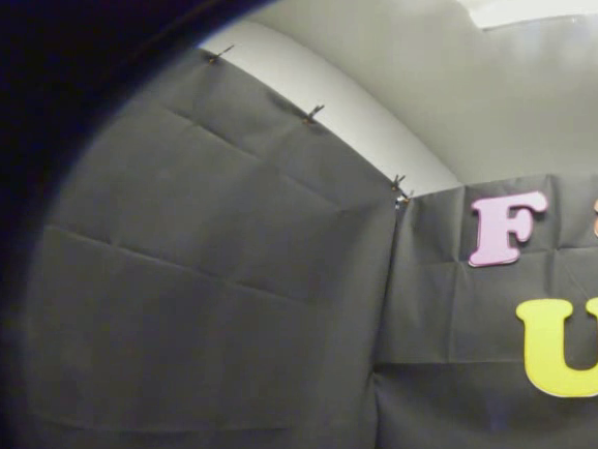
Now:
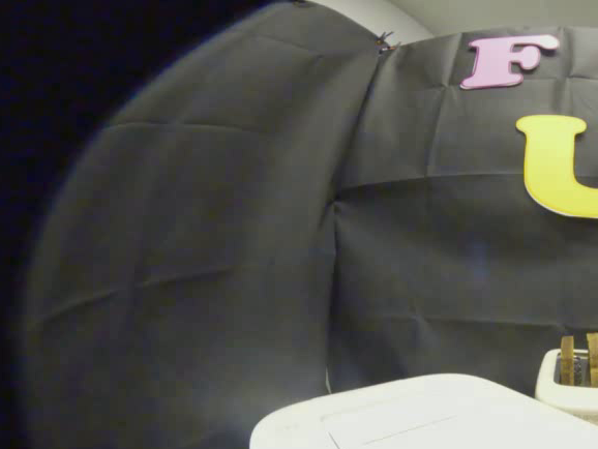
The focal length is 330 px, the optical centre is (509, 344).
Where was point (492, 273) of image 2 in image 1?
[505, 442]
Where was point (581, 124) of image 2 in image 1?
[569, 306]
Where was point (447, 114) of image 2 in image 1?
[460, 296]
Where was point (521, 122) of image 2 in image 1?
[520, 309]
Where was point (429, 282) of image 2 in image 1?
[456, 448]
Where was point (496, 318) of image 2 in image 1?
out of view
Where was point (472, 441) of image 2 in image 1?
out of view
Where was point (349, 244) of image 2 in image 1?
[388, 411]
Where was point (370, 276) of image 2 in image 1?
[407, 440]
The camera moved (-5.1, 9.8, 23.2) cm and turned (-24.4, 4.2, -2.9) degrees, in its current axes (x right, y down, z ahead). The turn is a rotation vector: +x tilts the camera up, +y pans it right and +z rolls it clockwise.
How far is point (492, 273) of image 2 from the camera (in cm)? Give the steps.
Match in image 1: (505, 442)
Lens distortion: too large to triangulate
Depth ≈ 74.7 cm
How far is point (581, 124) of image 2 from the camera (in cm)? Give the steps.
Match in image 1: (569, 306)
Lens distortion: too large to triangulate
Depth ≈ 63.8 cm
